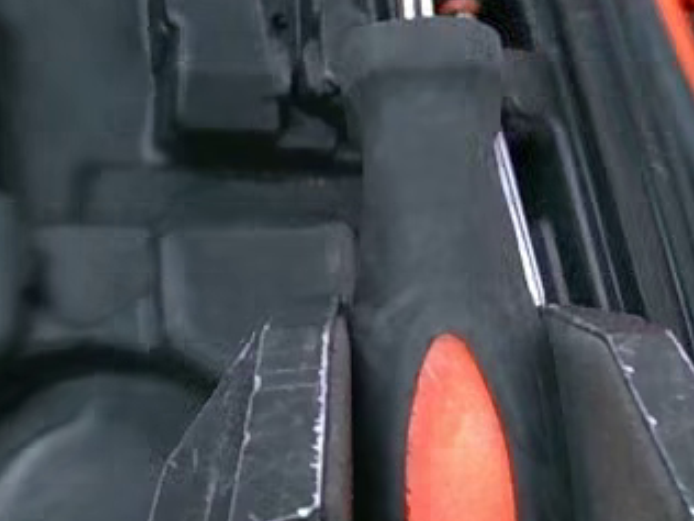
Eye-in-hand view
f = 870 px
The point at column 196, row 366 appears at a camera distance of 13.8 centimeters.
The depth of the point at column 126, row 143 is 16.1 centimeters.
The distance from the point at column 126, row 143 to the point at column 451, row 464 is 10.6 centimeters.
